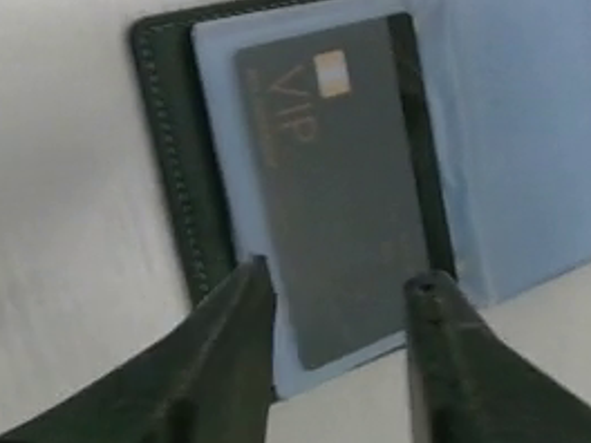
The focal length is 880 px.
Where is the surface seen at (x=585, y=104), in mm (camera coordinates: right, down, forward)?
(91, -37, 266)

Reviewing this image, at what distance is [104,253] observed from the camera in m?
0.214

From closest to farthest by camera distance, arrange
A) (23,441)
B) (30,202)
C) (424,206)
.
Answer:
(23,441) < (30,202) < (424,206)

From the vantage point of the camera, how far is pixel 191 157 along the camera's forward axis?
21.5 centimetres

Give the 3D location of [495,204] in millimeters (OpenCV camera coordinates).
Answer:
(59, -5, 255)

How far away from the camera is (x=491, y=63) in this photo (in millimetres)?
246

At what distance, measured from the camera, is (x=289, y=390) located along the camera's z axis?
0.356 ft

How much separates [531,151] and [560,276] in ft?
0.161

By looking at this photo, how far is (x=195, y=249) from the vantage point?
21.9cm

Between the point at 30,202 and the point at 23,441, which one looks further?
the point at 30,202

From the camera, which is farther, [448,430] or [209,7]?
[209,7]

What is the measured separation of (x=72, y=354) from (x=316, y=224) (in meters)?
0.067

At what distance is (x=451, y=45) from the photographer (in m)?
0.239

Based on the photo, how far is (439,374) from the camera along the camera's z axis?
9.3 centimetres

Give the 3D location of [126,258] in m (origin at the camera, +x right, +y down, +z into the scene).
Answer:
(-0.040, 0.009, 0.216)

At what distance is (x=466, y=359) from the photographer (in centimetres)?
9.7

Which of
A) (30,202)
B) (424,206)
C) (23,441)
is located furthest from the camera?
(424,206)

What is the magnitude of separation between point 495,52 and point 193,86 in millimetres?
90

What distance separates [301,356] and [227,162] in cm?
5.6

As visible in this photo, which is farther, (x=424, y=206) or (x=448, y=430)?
(x=424, y=206)

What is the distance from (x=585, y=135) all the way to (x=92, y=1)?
0.154 m

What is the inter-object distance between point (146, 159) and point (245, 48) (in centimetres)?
3.6

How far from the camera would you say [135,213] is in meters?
0.216
